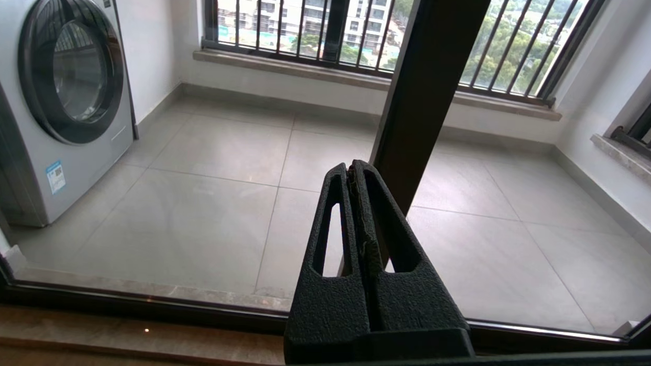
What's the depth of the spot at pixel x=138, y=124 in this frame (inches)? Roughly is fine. 62 inches
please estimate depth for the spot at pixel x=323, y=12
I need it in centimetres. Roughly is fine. 201 centimetres
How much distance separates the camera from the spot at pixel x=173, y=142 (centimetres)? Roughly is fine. 161 centimetres
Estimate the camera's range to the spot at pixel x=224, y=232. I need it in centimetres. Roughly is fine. 125 centimetres
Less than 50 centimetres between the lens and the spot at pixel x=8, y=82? no
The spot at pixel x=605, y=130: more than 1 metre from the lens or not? yes
